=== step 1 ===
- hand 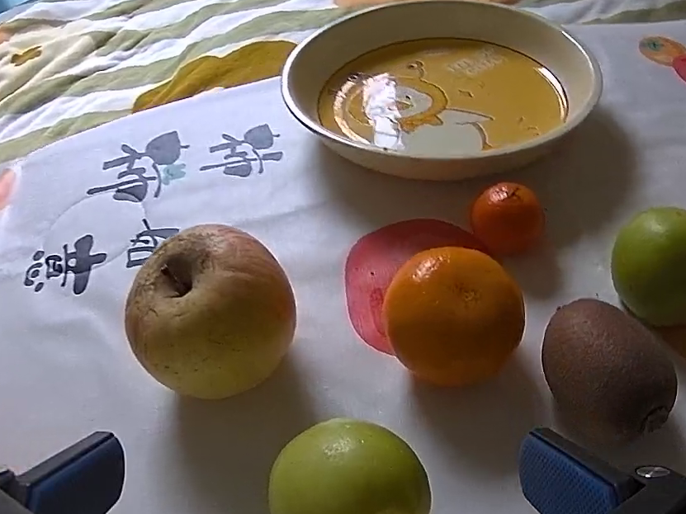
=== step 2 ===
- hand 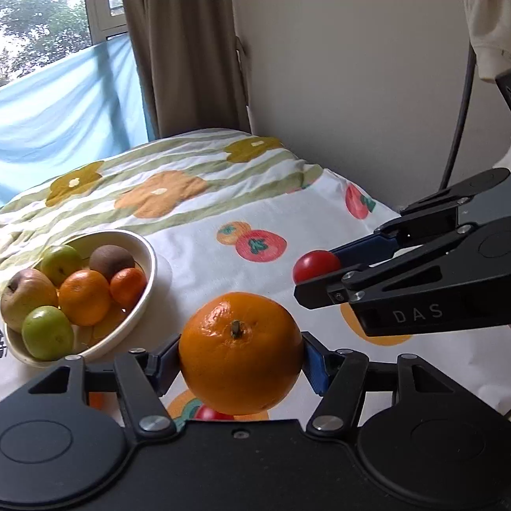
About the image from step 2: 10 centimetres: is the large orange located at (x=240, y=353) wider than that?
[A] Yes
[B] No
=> [B] No
